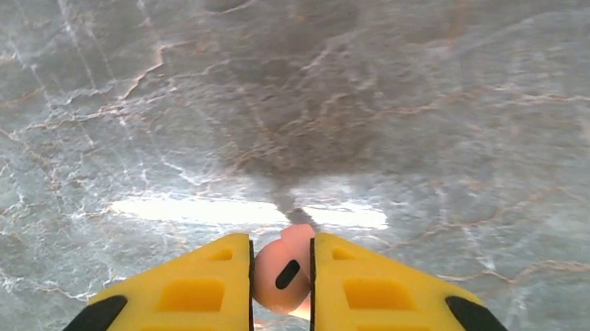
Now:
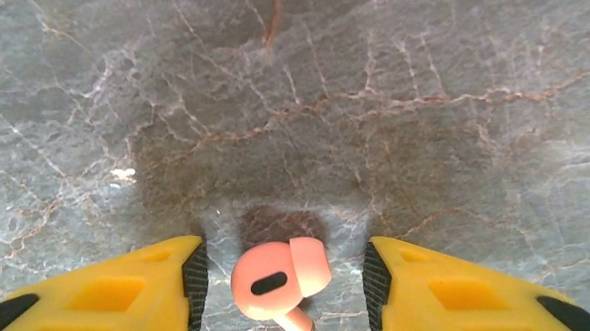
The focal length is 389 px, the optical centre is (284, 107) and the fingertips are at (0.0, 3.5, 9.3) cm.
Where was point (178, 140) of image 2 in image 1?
[362, 109]
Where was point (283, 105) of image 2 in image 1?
[447, 90]
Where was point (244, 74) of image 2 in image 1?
[424, 64]
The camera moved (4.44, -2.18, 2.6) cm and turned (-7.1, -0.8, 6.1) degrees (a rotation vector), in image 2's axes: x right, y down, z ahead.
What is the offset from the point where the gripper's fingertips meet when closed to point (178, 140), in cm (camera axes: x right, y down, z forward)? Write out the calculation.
In image 1: (362, 109)
Lens distortion: small
Corrected for the turn = (362, 109) rotated by (7.1, 0.8, -6.1) degrees = (366, 52)
Shift in x = 366 - 178 = 188 px
Pixels from centre = 366 - 284 = 82 px
Depth = (focal length * move right - pixels from centre * move ahead) / shift = (389 * 4.44 - 82 * 2.6) / 188 = (1727.16 - 213.2) / 188 = 1513.96 / 188 = 8.1 cm
Right of the camera = (x - centre x) * depth / focal length = (178 - 284) * 8.1 / 389 = -2.2 cm
Down from the camera = (y - centre y) * depth / focal length = (140 - 107) * 8.1 / 389 = 0.7 cm
Offset = (right, down, depth) - fingertips = (-2.2, 0.7, 8.1) - (0.0, 3.5, 9.3) = (-2.2, -2.8, -1.2) cm
Is that point where the fingertips would close? no
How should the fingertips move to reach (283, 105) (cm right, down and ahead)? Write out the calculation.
In image 1: (447, 90)
Lens distortion: small
Corrected for the turn = (447, 90) rotated by (7.1, 0.8, -6.1) degrees = (451, 23)
Shift in x = 451 - 283 = 168 px
Pixels from centre = 451 - 284 = 167 px
Depth = (focal length * move right - pixels from centre * move ahead) / shift = (389 * 4.44 - 167 * 2.6) / 168 = (1727.16 - 434.2) / 168 = 1292.96 / 168 = 7.7 cm
Right of the camera = (x - centre x) * depth / focal length = (283 - 284) * 7.7 / 389 = 0.0 cm
Down from the camera = (y - centre y) * depth / focal length = (105 - 107) * 7.7 / 389 = 0.0 cm
Offset = (right, down, depth) - fingertips = (0.0, 0.0, 7.7) - (0.0, 3.5, 9.3) = (0.0, -3.5, -1.6) cm
Is that point where the fingertips would close? no
